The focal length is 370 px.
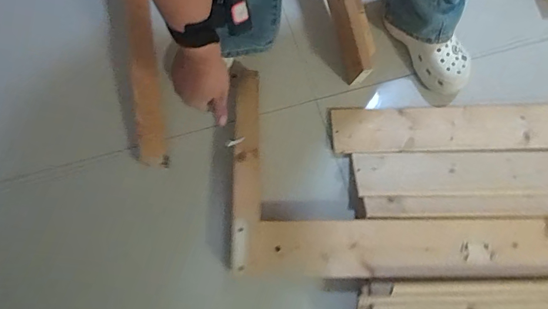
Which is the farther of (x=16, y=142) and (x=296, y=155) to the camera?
(x=16, y=142)

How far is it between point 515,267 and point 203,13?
2.121ft

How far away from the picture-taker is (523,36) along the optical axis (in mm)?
881

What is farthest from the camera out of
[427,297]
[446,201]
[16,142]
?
[16,142]

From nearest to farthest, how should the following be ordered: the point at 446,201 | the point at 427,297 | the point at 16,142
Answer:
the point at 427,297
the point at 446,201
the point at 16,142

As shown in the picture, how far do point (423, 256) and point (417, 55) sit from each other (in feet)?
1.328

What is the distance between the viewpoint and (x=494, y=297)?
62.2 cm

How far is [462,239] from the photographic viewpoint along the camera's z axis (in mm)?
669

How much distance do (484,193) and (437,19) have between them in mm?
338

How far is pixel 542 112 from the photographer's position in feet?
2.535

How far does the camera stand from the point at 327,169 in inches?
28.97

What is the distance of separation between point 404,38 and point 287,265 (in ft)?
1.745

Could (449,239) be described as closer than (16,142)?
Yes

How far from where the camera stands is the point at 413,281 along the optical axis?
24.83 inches

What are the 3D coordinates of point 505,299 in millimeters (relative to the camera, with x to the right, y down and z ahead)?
(379, 236, 624)

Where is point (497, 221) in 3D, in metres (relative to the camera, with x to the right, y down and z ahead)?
(0.403, 0.119, 0.683)

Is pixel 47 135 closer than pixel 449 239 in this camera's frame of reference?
No

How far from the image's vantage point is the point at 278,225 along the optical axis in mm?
666

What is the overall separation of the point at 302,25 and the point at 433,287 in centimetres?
58.7

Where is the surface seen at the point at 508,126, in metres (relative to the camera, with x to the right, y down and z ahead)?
(0.475, -0.058, 0.764)

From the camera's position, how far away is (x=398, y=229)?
670 millimetres

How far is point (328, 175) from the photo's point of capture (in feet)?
2.401

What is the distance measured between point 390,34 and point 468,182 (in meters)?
0.349
